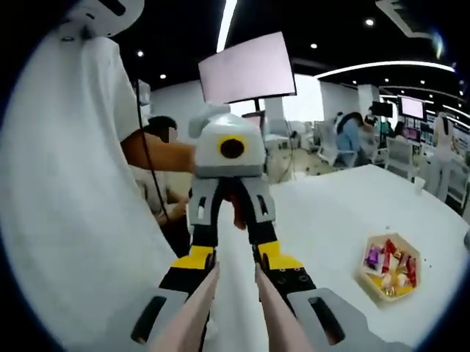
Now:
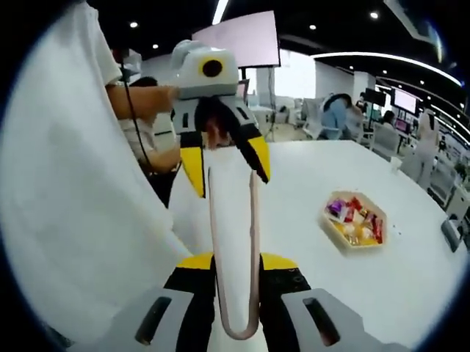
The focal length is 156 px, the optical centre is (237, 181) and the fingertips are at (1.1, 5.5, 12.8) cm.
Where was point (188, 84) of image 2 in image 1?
[206, 163]
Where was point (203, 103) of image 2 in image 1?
[222, 185]
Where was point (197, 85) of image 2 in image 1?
[217, 165]
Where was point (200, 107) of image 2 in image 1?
[220, 189]
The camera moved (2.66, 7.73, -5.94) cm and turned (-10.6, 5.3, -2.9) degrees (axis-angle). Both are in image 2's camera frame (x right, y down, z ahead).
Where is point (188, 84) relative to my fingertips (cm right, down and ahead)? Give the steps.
In image 1: (206, 163)
Lens distortion: too large to triangulate
Depth by eye: about 14.8 cm
Right of the camera: about -5.7 cm
Down from the camera: about -11.2 cm
From the fingertips = (right, down, depth) - fingertips = (-5.7, -11.2, 14.8) - (1.1, 5.5, 12.8) = (-6.8, -16.7, 2.0) cm
Would the fingertips close on that exact spot? no
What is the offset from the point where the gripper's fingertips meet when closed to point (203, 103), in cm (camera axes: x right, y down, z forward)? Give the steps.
In image 1: (222, 185)
Lens distortion: too large to triangulate
Depth by eye: about 17.7 cm
Right of the camera: about -4.4 cm
Down from the camera: about -9.9 cm
From the fingertips = (right, down, depth) - fingertips = (-4.4, -9.9, 17.7) - (1.1, 5.5, 12.8) = (-5.5, -15.4, 4.9) cm
Would the fingertips close on that exact spot? no
